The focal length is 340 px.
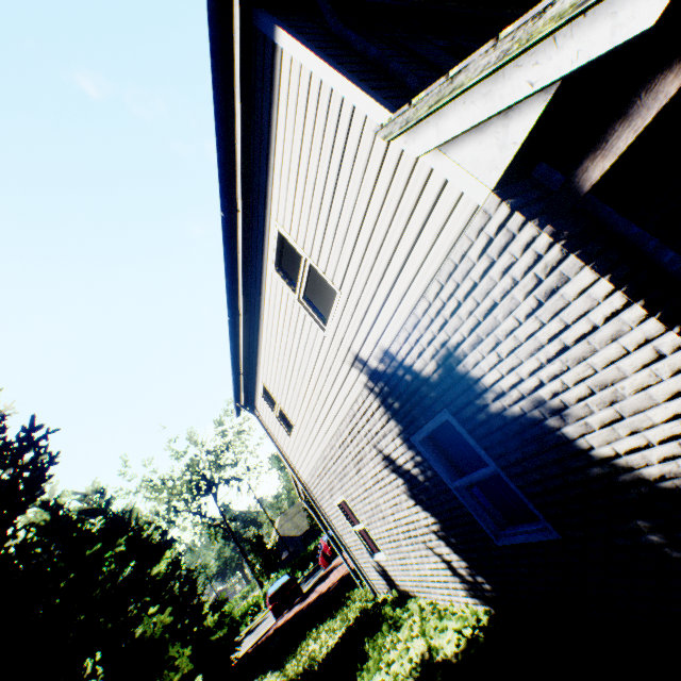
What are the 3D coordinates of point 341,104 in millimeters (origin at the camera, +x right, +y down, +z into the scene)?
(5, -2191, 3166)

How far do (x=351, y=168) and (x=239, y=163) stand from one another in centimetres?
216

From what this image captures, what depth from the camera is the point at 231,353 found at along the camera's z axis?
8578mm

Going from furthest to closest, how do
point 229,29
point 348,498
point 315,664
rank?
1. point 315,664
2. point 348,498
3. point 229,29

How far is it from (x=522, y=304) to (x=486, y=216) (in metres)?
0.73

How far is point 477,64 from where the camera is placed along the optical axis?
202 cm

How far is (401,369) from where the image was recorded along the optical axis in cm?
415

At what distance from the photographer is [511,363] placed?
115 inches

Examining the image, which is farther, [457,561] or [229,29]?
[457,561]

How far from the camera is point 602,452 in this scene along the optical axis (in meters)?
2.63

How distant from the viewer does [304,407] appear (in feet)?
24.1

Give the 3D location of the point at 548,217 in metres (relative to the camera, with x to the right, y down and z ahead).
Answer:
(1.49, -0.88, 2.44)

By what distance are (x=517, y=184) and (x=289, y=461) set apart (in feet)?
31.7

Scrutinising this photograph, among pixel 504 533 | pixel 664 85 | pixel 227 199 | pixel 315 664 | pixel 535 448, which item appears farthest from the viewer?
pixel 315 664

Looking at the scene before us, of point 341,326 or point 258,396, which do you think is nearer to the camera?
point 341,326

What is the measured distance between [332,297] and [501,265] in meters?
7.11

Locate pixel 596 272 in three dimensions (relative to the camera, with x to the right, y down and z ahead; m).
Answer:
(1.63, -0.43, 2.17)

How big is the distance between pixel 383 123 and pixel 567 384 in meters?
2.48

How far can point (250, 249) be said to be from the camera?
609cm

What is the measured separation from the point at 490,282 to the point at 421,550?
16.9ft

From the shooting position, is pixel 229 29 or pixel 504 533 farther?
pixel 504 533

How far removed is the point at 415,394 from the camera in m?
4.14

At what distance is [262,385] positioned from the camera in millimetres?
9219
